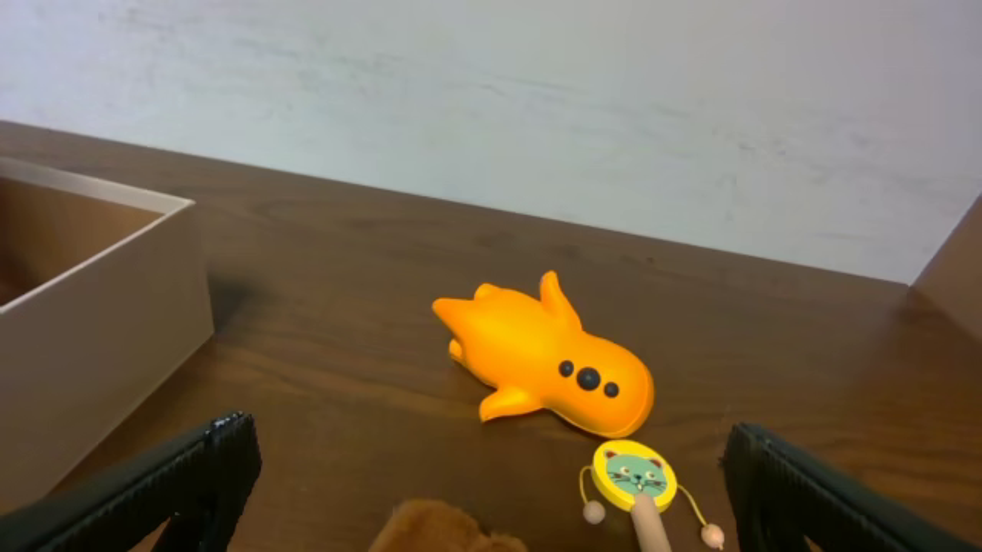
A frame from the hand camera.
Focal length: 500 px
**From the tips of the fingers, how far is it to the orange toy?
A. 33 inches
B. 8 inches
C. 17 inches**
B. 8 inches

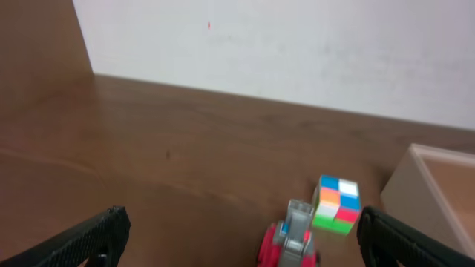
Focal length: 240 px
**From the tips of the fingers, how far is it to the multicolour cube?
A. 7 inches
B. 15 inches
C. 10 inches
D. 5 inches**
C. 10 inches

